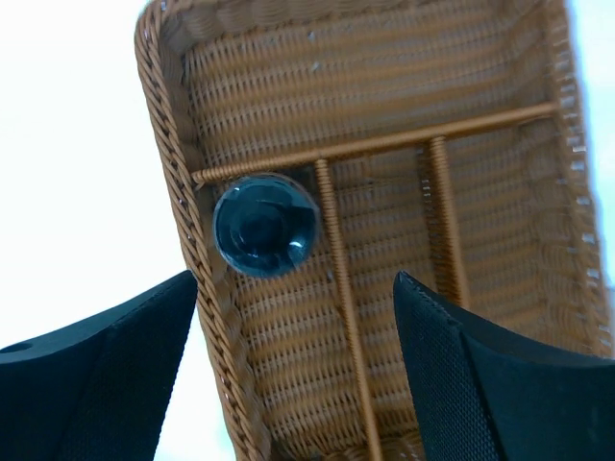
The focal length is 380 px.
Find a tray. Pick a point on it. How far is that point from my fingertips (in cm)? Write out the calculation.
Where the fingertips would meet: pixel (292, 276), depth ~ 14.9 cm
Tray: pixel (426, 117), depth ~ 31.0 cm
Forward = object depth - fingertip depth = 31.0 - 14.9 = 16.1 cm
Right of the fingertips ~ 10.4 cm
Down from the fingertips ~ -11.3 cm
Total distance = sqrt(forward**2 + right**2 + down**2) = sqrt(16.1**2 + 10.4**2 + (-11.3)**2) = 22.2 cm
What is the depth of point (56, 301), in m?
0.322
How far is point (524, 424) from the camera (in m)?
0.061
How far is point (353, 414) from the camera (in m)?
0.336
